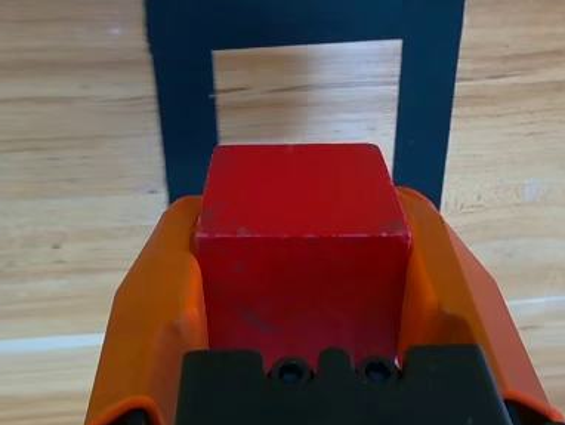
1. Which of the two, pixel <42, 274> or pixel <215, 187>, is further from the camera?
pixel <42, 274>
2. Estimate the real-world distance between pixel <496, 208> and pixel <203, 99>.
approximately 11.9cm
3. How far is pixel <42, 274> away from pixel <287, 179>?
approximately 13.2cm
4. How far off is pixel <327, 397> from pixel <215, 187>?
approximately 6.1cm
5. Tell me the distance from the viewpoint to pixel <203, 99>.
approximately 19.2cm
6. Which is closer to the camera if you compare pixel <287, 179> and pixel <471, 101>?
pixel <287, 179>
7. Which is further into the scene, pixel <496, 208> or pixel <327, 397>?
pixel <496, 208>
